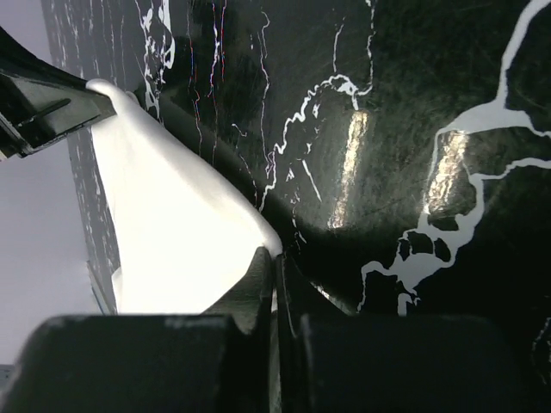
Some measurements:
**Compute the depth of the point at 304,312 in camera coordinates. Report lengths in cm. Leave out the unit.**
7.9

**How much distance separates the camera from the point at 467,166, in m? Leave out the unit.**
0.083

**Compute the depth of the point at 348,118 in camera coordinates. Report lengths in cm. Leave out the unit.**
10.9

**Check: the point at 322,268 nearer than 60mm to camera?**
no

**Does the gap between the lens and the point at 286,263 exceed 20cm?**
no

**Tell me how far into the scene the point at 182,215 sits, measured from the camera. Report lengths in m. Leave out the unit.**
0.201

